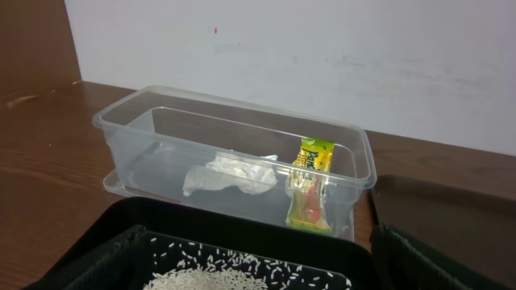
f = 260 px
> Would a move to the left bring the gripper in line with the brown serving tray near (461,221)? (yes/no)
No.
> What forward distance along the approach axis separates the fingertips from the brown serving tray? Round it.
Approx. 0.21m.
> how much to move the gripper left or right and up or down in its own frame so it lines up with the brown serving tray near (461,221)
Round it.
0.29m to the right and 0.19m down.
